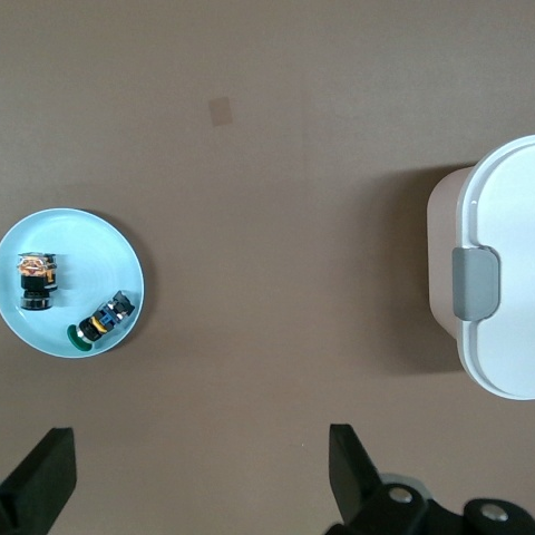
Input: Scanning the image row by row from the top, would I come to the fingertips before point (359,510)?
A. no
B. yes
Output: B
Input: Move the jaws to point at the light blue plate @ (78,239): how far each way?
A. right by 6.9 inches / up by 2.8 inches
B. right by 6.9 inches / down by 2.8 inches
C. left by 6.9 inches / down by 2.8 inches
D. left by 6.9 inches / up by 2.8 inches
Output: D
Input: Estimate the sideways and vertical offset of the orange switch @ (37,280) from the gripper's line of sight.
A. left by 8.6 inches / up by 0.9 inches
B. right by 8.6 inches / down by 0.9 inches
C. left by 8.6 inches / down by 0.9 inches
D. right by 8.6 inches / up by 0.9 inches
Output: A
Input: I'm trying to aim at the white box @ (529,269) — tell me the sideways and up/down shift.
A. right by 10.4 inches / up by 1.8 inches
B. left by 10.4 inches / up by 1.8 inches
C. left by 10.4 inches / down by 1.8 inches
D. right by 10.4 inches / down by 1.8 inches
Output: A
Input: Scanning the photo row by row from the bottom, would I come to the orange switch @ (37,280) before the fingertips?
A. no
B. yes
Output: A
